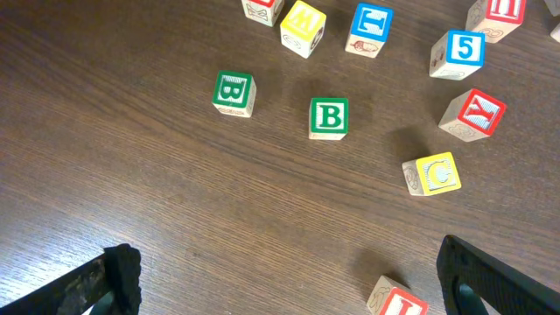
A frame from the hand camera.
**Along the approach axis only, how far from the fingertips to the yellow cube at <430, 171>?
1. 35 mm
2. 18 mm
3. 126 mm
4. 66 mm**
3

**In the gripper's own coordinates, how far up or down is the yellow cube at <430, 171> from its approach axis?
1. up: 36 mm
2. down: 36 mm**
2

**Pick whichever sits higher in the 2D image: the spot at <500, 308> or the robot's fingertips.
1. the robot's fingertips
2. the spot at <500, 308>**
1

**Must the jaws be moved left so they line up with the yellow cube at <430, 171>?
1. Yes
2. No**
2

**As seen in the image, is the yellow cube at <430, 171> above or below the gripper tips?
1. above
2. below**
1

